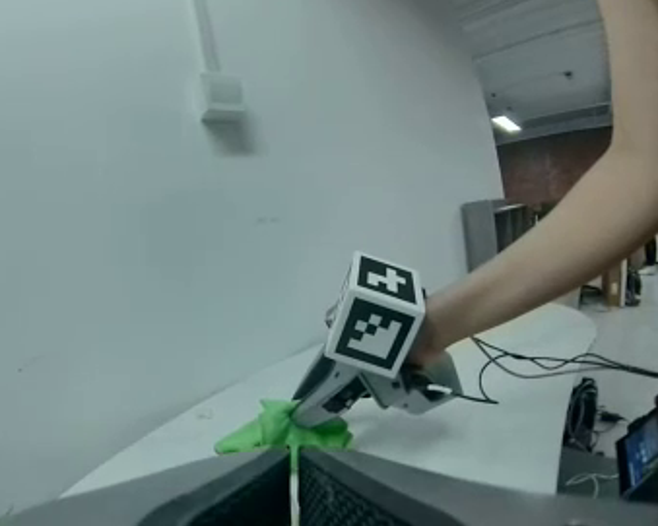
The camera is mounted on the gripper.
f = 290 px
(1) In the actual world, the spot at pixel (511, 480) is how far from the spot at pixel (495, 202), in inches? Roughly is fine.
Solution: ~54 in
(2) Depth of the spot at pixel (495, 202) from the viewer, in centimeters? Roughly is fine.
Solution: ~135 cm
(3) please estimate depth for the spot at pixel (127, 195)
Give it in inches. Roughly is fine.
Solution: ~17 in
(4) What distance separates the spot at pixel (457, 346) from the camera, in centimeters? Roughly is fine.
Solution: ~56 cm
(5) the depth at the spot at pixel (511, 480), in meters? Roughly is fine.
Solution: ~0.24 m
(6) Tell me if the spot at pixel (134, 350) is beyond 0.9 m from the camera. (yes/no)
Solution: no
